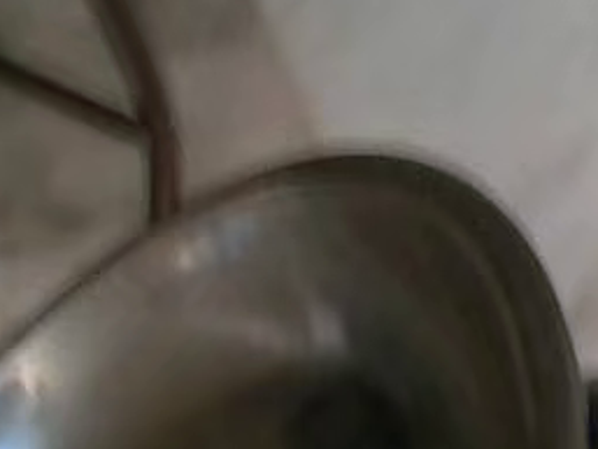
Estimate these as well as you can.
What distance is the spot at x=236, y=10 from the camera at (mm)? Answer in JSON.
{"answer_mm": 800}
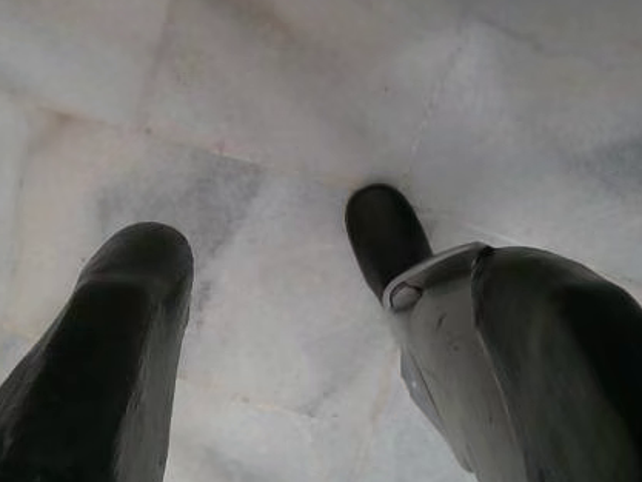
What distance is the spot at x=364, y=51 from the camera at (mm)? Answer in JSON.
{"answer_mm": 586}
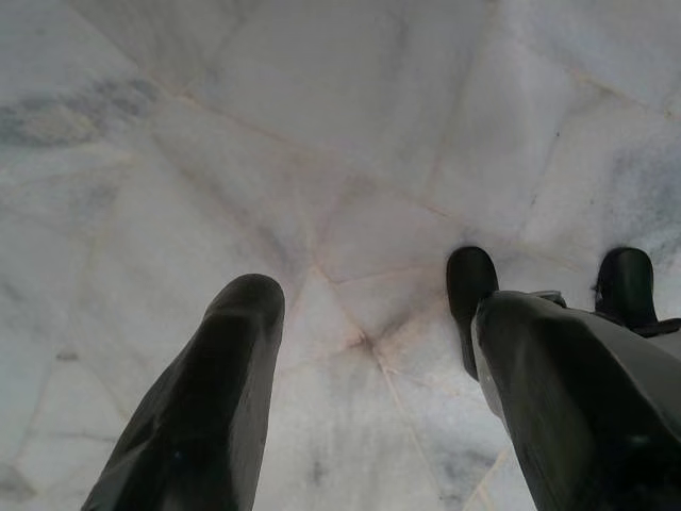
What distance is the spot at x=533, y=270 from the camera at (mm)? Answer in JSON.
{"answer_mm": 608}
